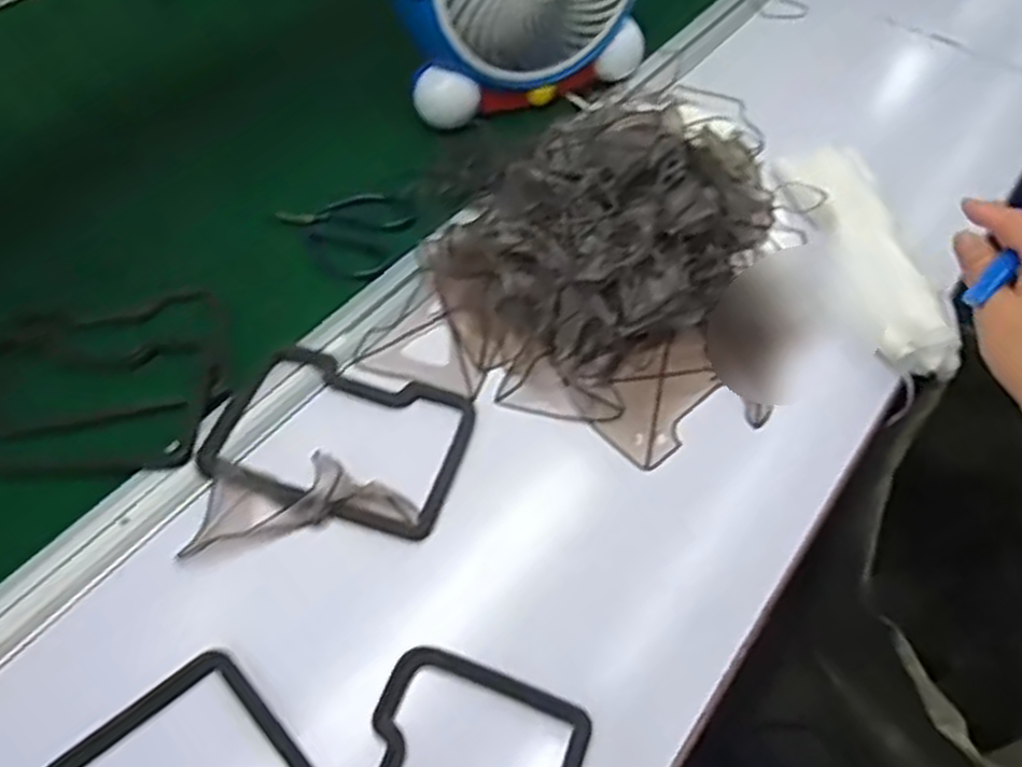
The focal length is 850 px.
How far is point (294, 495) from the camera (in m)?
0.52
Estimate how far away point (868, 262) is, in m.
0.63
